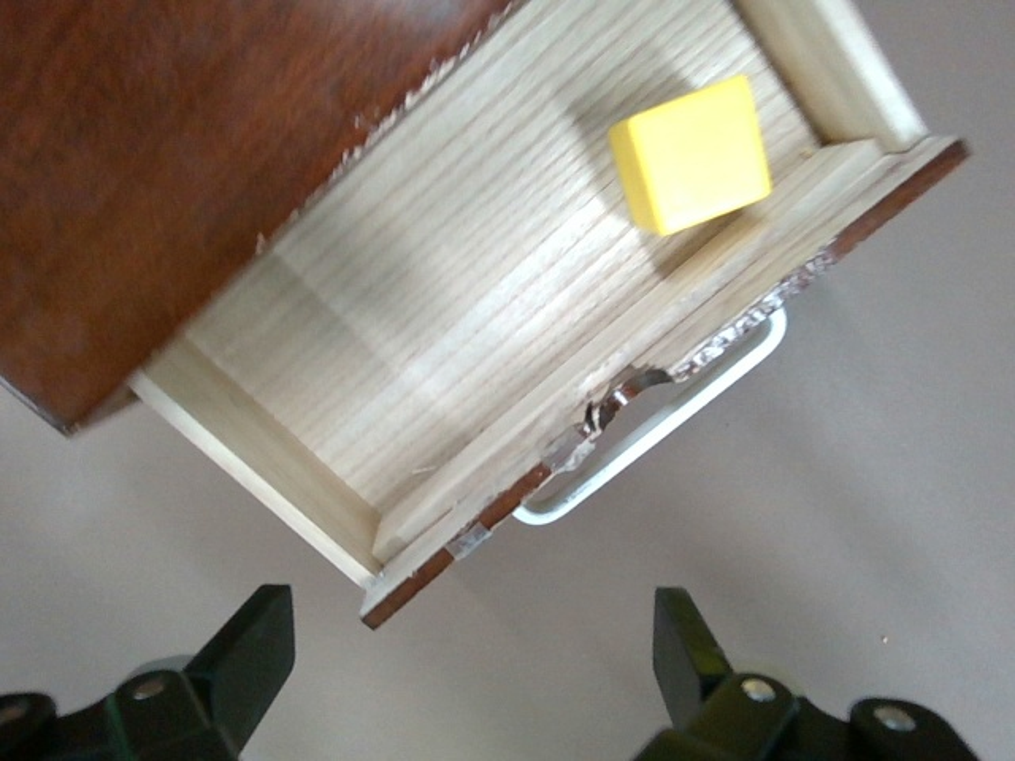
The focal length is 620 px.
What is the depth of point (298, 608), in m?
0.494
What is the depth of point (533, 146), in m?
0.290
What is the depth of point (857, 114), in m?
0.257
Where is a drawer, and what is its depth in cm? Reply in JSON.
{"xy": [432, 344], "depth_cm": 31.8}
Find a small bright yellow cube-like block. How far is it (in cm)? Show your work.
Pixel: (689, 154)
Opposite edges: (672, 101), (714, 216)
Size in pixels = √((714 - 672)² + (216 - 101)²) = 122 px
Physical size ≈ 4.8 cm
Distance from the camera = focal length · physical size / size in pixels = 620 · 4.8 / 122 = 24.4 cm
